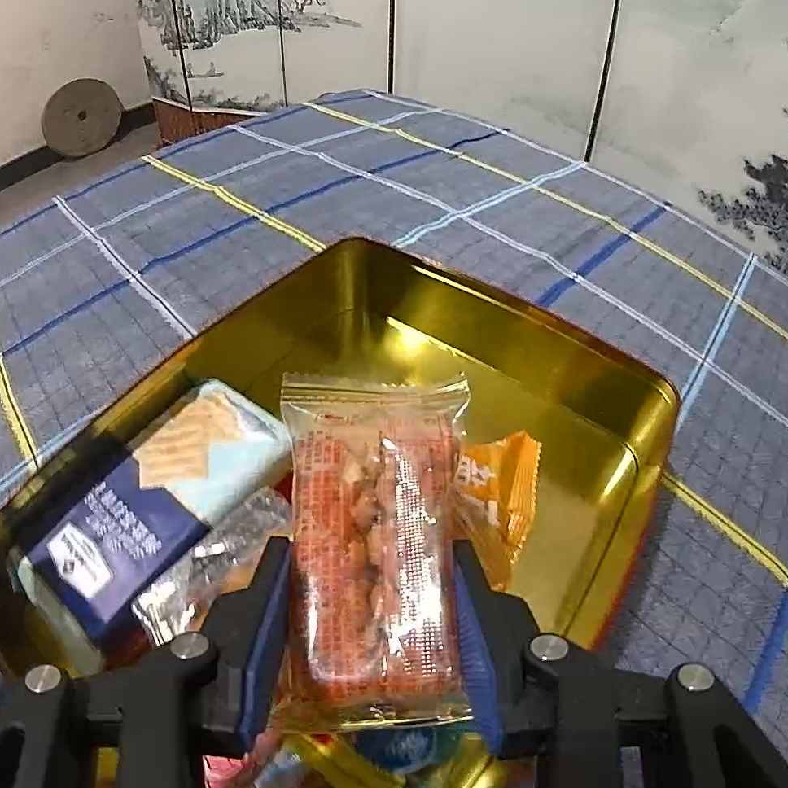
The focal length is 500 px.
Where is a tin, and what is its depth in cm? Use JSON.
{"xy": [540, 337], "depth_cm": 21.3}
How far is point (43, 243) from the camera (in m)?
0.347
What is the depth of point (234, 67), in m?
1.363
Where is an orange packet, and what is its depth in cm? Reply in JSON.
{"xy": [500, 492], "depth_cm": 15.8}
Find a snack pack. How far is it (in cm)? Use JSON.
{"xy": [377, 531], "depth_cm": 11.4}
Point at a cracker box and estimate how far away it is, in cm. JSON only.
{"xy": [150, 498], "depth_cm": 16.6}
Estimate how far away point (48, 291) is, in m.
0.300
